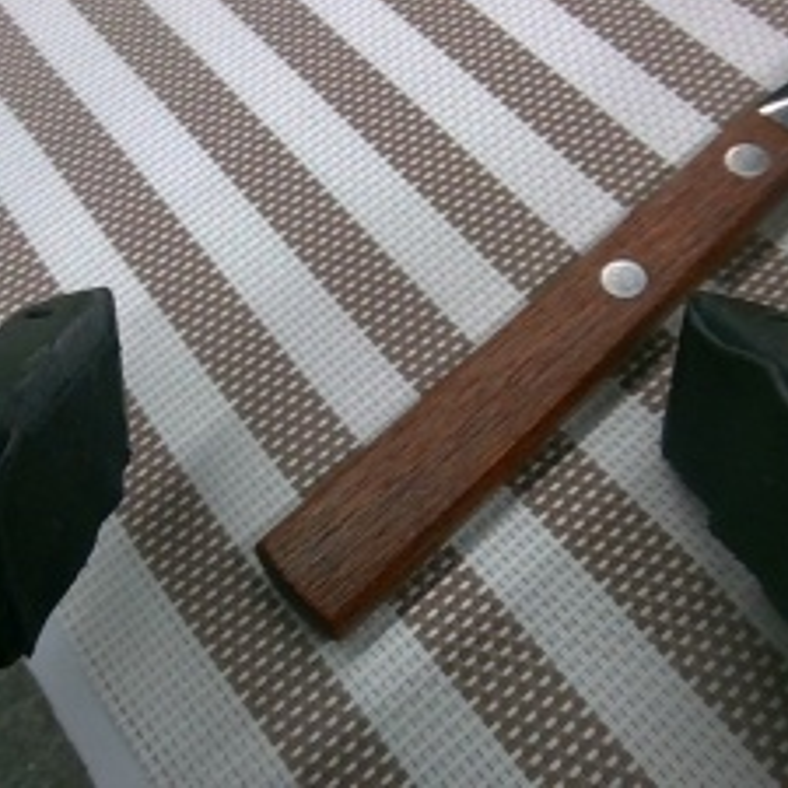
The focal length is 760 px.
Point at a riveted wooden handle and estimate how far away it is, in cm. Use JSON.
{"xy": [379, 516], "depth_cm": 9.5}
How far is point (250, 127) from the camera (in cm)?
13.3
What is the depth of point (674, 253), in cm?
10.6
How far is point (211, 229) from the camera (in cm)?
12.6
